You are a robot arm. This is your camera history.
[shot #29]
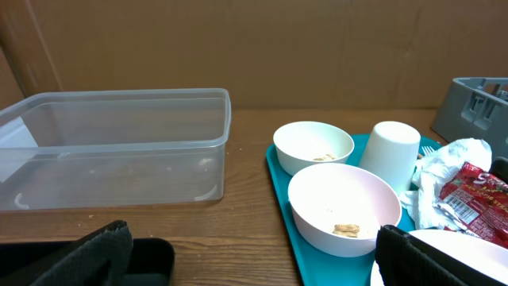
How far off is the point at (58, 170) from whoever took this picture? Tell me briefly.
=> It's about 0.295m away.
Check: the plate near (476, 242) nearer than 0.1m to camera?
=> no
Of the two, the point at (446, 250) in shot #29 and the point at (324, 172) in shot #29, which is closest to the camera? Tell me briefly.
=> That's the point at (446, 250) in shot #29.
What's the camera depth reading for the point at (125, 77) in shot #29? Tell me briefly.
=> About 0.579m.
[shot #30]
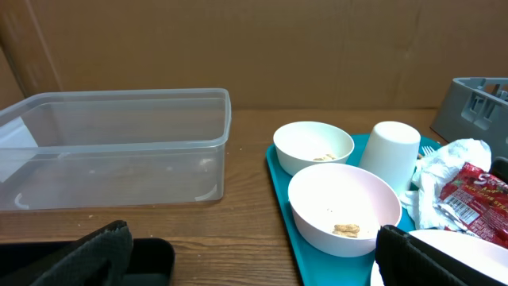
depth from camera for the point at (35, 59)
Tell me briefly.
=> The point at (35, 59) sits about 0.553m away.
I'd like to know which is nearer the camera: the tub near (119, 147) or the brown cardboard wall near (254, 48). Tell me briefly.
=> I'd say the tub.
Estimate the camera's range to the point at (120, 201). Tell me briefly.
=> Somewhere near 0.332m.
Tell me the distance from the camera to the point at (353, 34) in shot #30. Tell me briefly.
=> About 0.537m.
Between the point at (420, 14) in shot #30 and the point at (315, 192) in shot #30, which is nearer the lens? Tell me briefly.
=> The point at (315, 192) in shot #30.
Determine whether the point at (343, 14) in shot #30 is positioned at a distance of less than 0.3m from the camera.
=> no
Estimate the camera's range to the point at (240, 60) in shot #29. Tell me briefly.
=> Around 0.565m.
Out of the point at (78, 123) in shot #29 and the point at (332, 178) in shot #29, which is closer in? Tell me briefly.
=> The point at (332, 178) in shot #29 is nearer.
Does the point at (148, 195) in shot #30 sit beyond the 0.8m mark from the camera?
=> no
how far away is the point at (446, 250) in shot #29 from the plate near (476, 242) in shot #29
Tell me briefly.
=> Looks like 0.028m.
